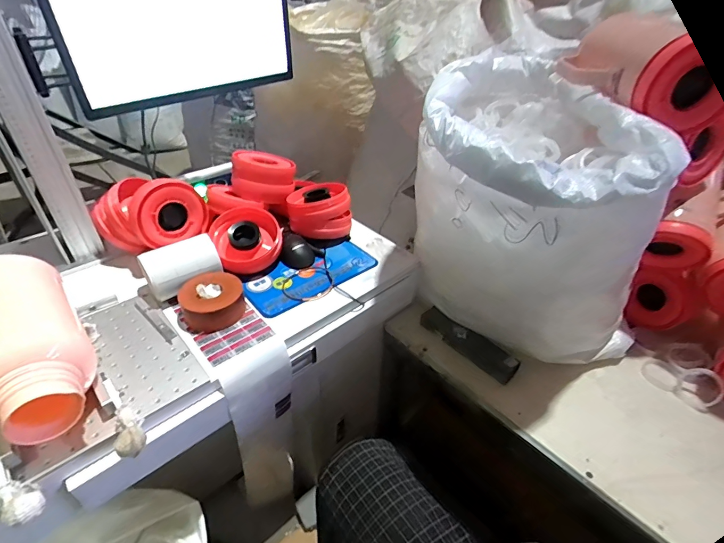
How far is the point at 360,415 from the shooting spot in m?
0.94

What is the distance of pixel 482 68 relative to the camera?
685 millimetres

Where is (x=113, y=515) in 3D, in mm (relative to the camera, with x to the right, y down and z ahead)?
(-424, 416, 672)

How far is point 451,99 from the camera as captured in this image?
60.6cm

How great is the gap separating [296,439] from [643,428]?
0.67 metres

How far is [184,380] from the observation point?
54.5 centimetres

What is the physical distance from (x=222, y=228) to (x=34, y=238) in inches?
15.68

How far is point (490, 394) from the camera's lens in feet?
2.32

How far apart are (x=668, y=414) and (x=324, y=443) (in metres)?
0.69

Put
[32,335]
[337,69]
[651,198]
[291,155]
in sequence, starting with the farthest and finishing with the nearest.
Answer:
[291,155] → [337,69] → [651,198] → [32,335]

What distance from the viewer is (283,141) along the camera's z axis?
173.4cm

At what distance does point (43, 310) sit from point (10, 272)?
0.07 meters

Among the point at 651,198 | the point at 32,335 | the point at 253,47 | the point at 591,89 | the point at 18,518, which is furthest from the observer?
the point at 253,47

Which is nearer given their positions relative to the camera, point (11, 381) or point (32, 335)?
point (11, 381)

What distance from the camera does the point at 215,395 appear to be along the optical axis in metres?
0.56

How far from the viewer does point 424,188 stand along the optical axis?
2.224 ft

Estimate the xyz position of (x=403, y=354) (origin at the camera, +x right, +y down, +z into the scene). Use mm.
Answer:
(87, 172, 821)

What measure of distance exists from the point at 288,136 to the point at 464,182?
1324 millimetres

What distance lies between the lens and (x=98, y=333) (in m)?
0.60

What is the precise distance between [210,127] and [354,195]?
1.01 meters

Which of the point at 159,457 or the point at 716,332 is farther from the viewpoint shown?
the point at 716,332

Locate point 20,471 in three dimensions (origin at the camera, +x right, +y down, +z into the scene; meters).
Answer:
(-0.381, 0.223, 0.439)

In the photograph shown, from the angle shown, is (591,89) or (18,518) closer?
(18,518)
